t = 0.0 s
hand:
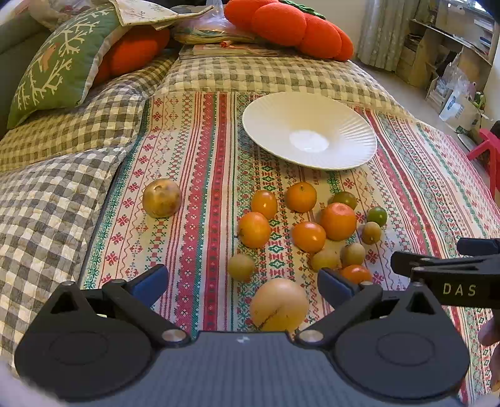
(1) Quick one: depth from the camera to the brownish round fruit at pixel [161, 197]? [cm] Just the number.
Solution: 25.9
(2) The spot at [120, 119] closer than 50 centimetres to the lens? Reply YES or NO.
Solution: YES
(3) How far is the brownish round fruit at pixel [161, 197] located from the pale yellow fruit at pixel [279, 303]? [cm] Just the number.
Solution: 17.3
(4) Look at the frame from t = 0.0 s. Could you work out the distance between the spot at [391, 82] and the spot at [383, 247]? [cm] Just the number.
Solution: 210.9
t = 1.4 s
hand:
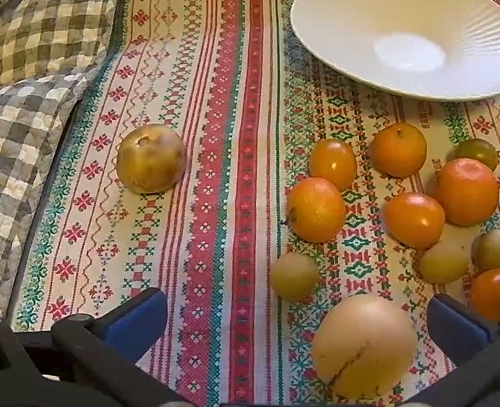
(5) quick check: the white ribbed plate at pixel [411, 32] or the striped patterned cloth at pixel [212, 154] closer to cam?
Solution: striped patterned cloth
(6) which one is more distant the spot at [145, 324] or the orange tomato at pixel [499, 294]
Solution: orange tomato at pixel [499, 294]
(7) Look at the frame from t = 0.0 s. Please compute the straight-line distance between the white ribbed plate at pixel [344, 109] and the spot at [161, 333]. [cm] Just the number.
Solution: 43.0
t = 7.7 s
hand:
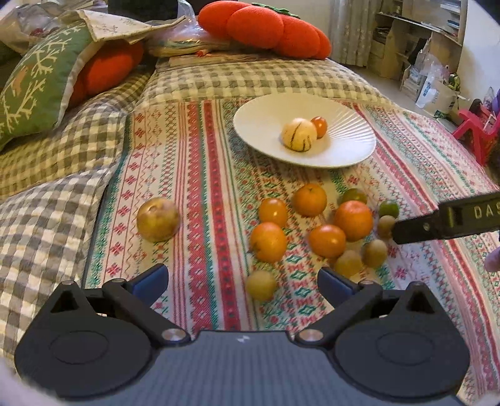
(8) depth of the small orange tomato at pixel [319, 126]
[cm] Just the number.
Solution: 33.2
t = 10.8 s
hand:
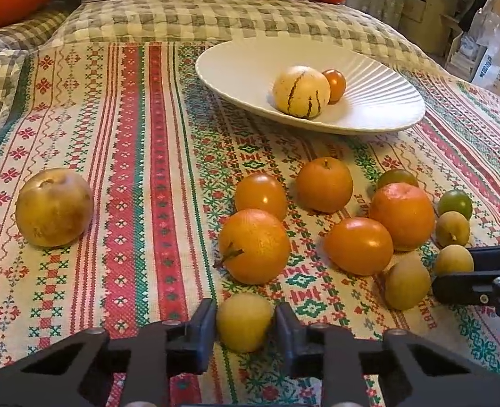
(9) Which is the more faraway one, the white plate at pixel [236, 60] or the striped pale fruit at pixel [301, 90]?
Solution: white plate
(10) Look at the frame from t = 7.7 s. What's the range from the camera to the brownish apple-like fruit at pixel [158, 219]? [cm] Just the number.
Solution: 22.7
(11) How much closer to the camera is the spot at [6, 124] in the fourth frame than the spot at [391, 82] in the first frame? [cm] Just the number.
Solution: 124.1
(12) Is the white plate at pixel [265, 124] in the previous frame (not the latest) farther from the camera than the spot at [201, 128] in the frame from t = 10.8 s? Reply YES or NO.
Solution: YES
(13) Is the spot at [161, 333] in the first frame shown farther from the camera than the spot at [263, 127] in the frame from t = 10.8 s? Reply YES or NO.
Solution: NO
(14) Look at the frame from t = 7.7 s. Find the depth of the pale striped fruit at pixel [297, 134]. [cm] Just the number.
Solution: 30.2
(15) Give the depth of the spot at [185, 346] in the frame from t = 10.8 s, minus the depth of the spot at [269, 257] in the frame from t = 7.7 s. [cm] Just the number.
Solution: -11.3
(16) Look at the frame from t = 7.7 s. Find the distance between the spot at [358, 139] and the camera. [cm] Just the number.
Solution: 31.0
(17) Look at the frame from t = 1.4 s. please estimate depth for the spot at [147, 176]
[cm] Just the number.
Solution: 26.3
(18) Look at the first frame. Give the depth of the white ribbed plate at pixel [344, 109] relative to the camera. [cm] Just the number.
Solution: 36.3
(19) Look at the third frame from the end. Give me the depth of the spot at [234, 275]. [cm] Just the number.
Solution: 24.4
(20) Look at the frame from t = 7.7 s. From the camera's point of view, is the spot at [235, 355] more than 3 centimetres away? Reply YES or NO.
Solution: YES
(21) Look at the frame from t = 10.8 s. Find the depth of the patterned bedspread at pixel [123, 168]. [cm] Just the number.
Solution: 24.7
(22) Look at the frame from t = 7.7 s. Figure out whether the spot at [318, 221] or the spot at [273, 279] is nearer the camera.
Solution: spot at [273, 279]
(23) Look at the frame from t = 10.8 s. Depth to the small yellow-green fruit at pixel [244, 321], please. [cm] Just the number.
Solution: 14.0
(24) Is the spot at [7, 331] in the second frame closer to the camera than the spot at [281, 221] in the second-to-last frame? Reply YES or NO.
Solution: YES
